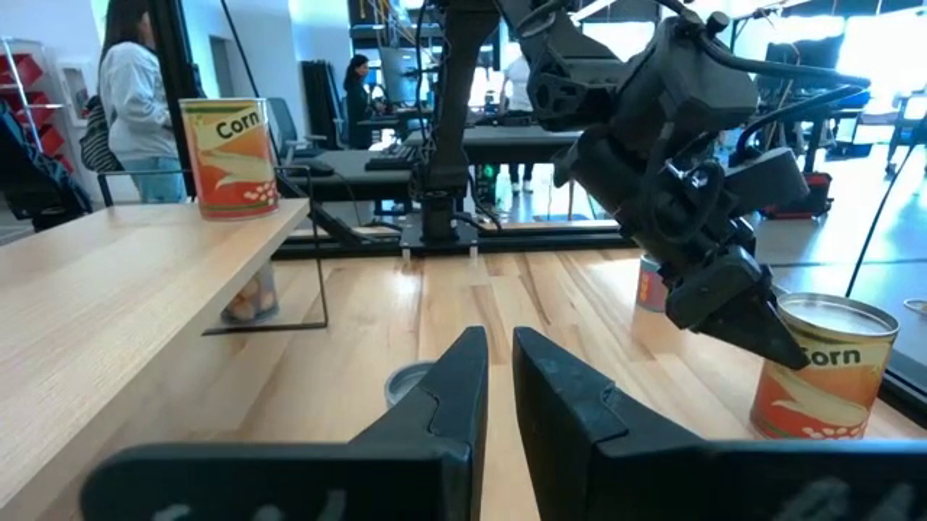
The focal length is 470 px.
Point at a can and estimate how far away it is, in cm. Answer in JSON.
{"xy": [226, 128], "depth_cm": 37.7}
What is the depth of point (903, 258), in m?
3.16
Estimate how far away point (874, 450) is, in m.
0.04
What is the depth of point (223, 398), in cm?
40.6
